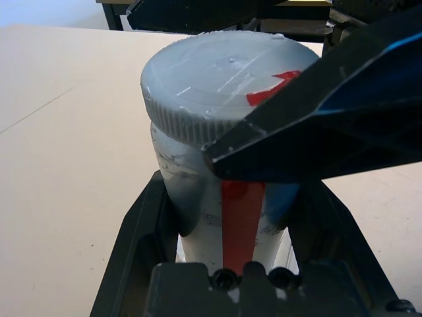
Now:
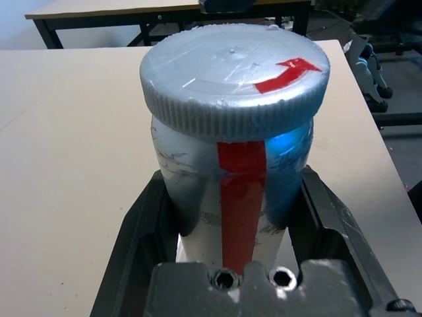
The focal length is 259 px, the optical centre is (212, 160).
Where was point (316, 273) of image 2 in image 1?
on the gripper
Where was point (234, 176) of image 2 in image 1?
moved
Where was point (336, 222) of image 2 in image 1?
on the gripper
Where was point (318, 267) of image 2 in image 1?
on the gripper
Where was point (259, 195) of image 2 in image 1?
on the gripper
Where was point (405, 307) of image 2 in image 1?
on the gripper
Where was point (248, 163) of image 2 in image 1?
moved
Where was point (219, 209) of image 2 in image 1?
on the gripper
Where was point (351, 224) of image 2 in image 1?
on the gripper
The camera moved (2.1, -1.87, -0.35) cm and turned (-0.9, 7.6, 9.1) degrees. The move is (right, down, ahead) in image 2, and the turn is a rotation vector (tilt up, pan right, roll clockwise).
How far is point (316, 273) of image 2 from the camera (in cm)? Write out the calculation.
In image 1: it moves with the camera, so can't triangulate
Estimated depth ≈ 6.9 cm
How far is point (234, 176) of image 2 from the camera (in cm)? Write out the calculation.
In image 1: it moved, so can't triangulate
Estimated depth ≈ 7.9 cm
